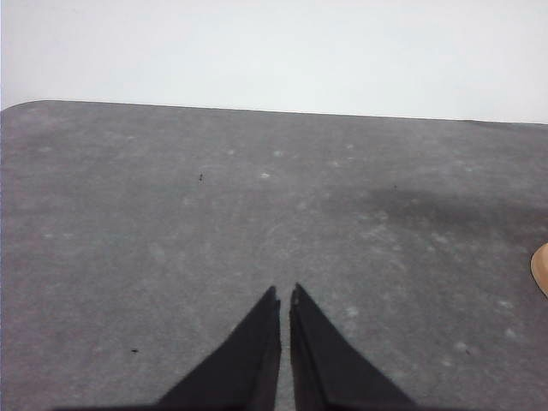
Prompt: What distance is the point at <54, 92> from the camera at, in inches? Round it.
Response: Around 27 inches.

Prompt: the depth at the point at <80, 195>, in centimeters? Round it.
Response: Around 41 centimeters.

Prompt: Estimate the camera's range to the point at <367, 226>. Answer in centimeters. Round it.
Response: Around 40 centimeters.

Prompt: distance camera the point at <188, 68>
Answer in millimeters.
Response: Around 663 millimeters.

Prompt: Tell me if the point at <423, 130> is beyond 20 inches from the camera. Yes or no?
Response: Yes.

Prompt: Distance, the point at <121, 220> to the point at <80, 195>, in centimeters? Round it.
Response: Around 7 centimeters.

